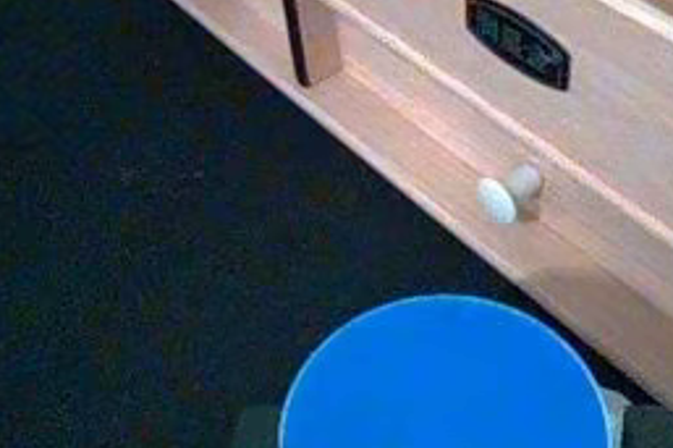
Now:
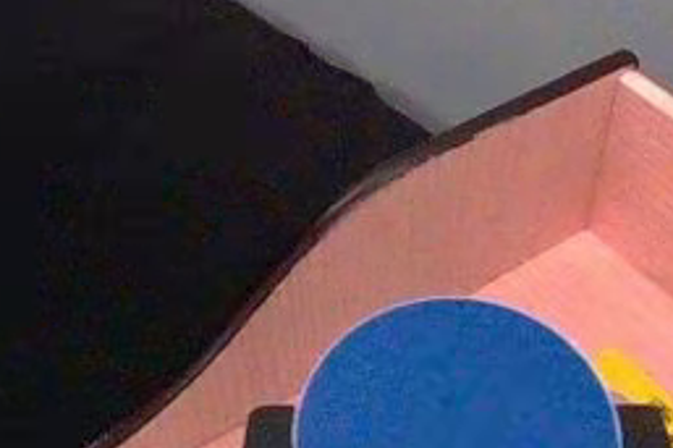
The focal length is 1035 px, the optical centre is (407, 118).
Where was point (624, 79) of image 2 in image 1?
out of view
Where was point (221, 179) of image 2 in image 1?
out of view
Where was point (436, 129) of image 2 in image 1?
out of view
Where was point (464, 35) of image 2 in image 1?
out of view
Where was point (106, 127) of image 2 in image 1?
out of view
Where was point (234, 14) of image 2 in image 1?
out of view
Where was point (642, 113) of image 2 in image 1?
out of view
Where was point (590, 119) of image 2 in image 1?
out of view
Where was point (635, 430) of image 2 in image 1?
on the gripper
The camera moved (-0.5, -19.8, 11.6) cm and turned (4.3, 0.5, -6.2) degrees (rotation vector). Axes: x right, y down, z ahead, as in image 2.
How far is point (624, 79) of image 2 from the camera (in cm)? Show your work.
Match in image 1: out of view, so can't triangulate
Estimated depth ≈ 25.2 cm
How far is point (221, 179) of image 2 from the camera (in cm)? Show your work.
Match in image 1: out of view, so can't triangulate
Estimated depth ≈ 41.9 cm
